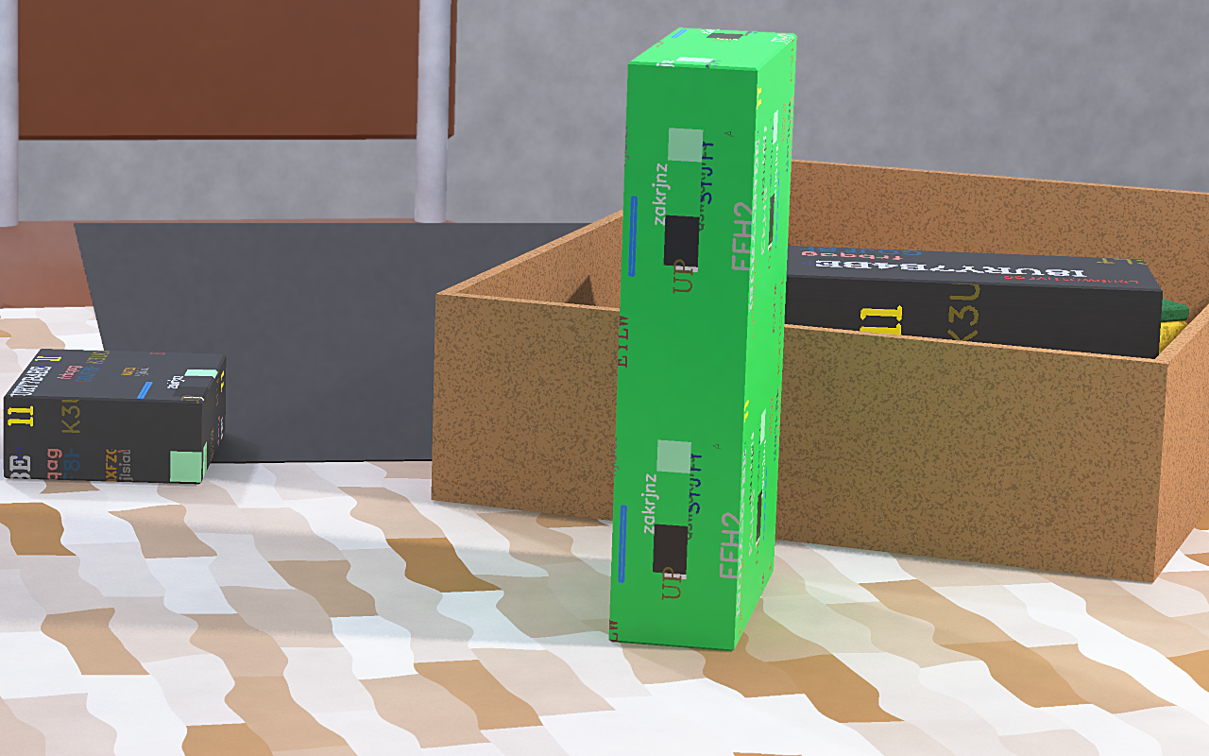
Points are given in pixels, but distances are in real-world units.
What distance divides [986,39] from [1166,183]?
0.371 metres

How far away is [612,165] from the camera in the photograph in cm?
518.5

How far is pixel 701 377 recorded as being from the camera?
1.087 metres

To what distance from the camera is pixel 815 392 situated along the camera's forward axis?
4.012 feet

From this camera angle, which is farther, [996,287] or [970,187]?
[970,187]

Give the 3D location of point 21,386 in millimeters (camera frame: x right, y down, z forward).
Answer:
(-212, 3, 1296)

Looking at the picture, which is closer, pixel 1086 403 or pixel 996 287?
pixel 1086 403

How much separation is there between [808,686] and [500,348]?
0.236 meters

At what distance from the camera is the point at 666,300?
1084 mm

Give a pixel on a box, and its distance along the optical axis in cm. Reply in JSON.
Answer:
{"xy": [701, 335], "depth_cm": 108.4}

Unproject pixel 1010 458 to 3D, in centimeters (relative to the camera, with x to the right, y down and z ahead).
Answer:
(13.7, 2.7, 120.5)

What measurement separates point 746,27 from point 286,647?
4.150 meters

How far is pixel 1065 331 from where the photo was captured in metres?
1.327

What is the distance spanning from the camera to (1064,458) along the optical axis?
3.933 feet

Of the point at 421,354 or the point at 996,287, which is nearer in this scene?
the point at 996,287

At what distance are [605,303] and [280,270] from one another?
1.057 ft

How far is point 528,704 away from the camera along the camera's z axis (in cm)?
104.3

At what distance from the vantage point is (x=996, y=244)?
157.9cm
